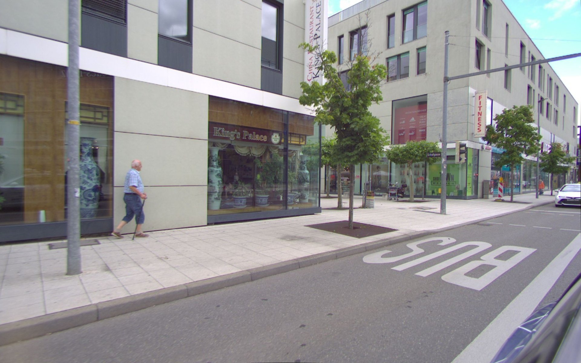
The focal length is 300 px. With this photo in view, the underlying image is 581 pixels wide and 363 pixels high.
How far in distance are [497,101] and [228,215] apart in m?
26.1

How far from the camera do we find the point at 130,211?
22.0 ft

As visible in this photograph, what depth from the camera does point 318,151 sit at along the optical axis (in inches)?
562

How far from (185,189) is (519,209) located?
54.2 ft

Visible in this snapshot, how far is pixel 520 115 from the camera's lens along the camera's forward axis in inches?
781

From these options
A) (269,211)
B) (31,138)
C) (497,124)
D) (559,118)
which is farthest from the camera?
(559,118)

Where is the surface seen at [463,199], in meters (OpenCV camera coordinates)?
(11.84, 1.39, 20.17)

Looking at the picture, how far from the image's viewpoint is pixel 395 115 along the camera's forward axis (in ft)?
85.2

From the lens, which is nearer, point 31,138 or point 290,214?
point 31,138

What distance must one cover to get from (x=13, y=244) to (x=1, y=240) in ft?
0.61

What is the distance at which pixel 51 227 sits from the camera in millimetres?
6192

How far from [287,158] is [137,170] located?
632 centimetres

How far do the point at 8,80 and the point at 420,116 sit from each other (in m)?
24.9

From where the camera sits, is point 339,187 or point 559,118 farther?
point 559,118

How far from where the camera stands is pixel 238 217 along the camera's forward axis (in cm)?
907

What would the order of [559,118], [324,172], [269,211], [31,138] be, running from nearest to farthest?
[31,138], [269,211], [324,172], [559,118]

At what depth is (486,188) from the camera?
23455 millimetres

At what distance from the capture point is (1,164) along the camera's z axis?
6032 mm

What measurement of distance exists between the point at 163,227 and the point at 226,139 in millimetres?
3169

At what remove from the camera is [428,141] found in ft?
64.5

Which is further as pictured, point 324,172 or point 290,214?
point 324,172

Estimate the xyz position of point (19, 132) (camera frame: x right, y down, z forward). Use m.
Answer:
(-5.56, -0.90, 6.25)

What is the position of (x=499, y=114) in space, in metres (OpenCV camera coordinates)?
(15.52, -4.46, 21.88)
